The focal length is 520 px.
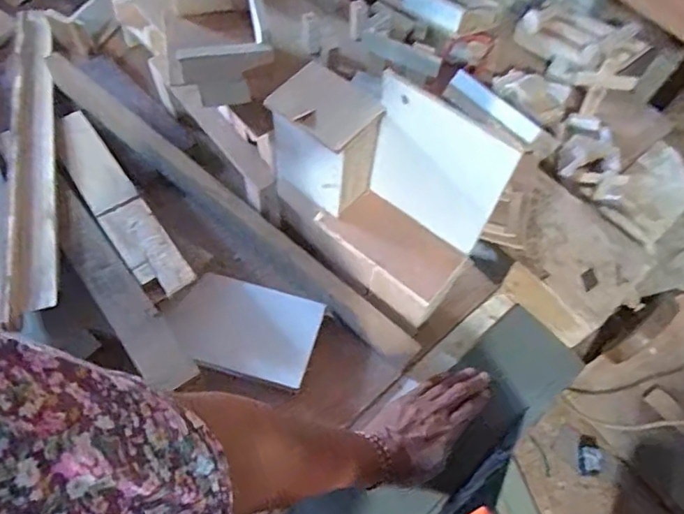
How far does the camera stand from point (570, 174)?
665 mm

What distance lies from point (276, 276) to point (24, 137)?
1.117ft

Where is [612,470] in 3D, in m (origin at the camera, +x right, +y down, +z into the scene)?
(0.651, 0.513, 1.248)

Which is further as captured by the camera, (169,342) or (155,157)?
(155,157)

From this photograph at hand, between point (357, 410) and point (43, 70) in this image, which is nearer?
point (357, 410)

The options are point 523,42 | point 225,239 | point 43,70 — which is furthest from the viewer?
point 523,42

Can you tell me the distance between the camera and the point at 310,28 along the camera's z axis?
0.652 m

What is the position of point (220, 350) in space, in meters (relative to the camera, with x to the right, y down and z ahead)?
(-0.118, 0.091, 0.506)

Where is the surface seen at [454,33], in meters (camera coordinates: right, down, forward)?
(0.164, -0.327, 0.758)

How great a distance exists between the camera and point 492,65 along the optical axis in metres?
0.797

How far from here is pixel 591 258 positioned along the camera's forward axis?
1.825 ft

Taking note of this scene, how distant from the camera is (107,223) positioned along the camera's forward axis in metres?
0.559

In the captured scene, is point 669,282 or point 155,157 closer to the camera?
point 155,157

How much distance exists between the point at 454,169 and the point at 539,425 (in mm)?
1038

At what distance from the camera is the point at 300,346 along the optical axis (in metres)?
0.524

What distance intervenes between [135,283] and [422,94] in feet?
1.088

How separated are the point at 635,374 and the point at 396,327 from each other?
37.11 inches

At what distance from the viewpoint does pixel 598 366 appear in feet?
4.119

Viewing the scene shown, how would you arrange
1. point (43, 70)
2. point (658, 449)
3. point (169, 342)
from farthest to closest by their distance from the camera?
point (658, 449)
point (43, 70)
point (169, 342)

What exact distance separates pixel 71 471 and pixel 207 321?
0.329 meters

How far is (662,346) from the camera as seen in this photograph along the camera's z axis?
46.51 inches

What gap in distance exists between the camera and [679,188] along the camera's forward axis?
69.6 centimetres

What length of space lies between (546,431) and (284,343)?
0.982m
